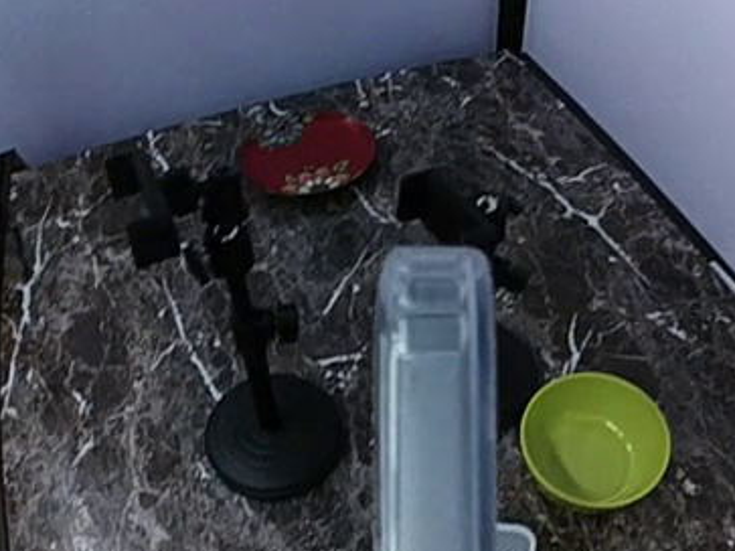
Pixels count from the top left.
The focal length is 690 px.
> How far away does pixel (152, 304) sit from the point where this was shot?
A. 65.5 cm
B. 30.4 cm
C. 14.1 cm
A. 65.5 cm
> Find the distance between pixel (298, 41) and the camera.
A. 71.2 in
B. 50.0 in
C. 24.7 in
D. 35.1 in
D. 35.1 in
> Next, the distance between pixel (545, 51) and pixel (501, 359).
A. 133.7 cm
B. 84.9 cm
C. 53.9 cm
C. 53.9 cm
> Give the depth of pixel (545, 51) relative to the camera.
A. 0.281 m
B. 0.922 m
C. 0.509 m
B. 0.922 m
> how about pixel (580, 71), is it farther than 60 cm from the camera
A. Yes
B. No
A. Yes
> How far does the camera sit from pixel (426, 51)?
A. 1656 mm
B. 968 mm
B. 968 mm
